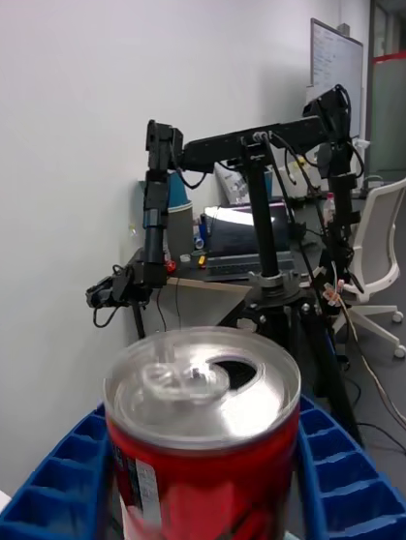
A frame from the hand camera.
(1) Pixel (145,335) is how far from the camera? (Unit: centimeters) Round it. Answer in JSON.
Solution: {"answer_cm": 189}
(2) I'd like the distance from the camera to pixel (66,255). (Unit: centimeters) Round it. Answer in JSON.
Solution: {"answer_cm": 144}
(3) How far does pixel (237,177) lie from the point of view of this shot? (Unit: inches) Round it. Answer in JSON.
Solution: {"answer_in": 93}
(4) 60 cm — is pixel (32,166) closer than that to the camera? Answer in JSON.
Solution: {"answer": false}
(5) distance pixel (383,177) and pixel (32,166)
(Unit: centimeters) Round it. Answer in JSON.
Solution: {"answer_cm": 618}
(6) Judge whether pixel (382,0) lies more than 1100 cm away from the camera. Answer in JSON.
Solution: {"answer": false}
